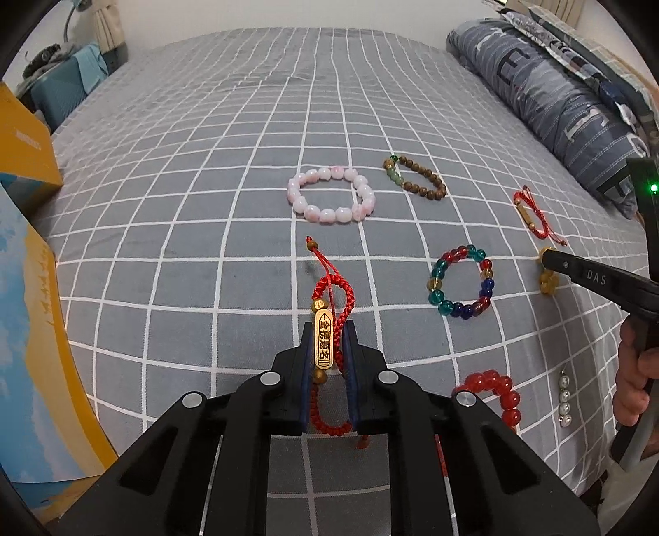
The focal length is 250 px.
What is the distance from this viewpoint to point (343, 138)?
267mm

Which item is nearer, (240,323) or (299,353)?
(299,353)

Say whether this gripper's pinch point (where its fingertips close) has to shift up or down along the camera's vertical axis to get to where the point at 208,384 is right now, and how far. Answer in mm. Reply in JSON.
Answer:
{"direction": "down", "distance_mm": 30}

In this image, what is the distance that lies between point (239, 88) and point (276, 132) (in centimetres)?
23.7

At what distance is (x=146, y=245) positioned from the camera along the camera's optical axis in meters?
0.163

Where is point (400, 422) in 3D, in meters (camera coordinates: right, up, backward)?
(0.019, -0.039, -0.055)

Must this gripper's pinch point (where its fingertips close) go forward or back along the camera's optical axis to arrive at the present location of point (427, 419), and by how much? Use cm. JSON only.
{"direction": "back", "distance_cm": 7.6}

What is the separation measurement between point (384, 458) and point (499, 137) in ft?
1.824

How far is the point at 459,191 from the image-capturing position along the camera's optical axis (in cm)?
23.3

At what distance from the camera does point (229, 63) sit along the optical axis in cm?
48.4

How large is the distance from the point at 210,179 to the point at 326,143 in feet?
0.433

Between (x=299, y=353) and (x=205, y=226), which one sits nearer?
(x=299, y=353)

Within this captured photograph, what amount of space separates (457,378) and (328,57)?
77.0 centimetres

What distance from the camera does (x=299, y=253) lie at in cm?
17.2

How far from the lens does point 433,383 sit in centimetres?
13.5

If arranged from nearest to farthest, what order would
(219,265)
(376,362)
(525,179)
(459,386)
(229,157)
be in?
(376,362) < (459,386) < (219,265) < (229,157) < (525,179)

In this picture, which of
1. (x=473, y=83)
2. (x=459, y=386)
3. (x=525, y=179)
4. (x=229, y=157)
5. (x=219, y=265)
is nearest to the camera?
(x=459, y=386)

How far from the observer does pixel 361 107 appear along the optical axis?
1.104ft

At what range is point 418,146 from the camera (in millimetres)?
276

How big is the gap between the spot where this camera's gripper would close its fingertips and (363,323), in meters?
0.030

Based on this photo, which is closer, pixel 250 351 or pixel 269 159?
pixel 250 351

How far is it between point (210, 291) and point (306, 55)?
2.370 ft

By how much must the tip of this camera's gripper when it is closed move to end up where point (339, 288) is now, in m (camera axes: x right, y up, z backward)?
(0.008, 0.024, -0.027)

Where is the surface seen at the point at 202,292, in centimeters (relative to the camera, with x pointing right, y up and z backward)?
(-8.1, -1.4, -15.0)

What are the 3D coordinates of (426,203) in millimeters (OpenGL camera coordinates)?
(91, 62, -215)

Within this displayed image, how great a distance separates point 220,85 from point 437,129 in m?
0.424

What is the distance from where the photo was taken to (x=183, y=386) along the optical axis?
120 millimetres
